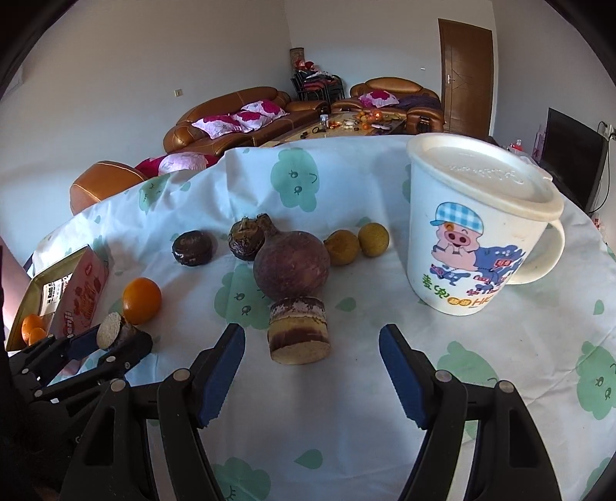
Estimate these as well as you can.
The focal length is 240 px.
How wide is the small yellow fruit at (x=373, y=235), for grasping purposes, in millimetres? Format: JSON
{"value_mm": 24}
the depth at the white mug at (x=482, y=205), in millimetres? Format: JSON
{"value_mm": 78}
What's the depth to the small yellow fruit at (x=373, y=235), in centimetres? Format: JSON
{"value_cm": 17.6}
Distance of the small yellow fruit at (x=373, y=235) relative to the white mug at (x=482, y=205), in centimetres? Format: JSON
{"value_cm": 10.2}
